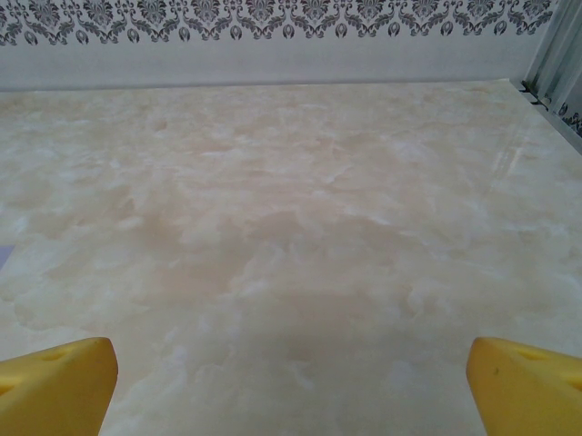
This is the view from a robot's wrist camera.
<question>Let me know the depth of the purple paper at 5,249. Tell me briefly.</question>
<answer>Roughly 23.8cm from the viewpoint.</answer>
<question>Say whether the arm needs to shift left or right to align with the purple paper at 5,249. Tell me briefly.</question>
<answer>Left, no doubt.</answer>
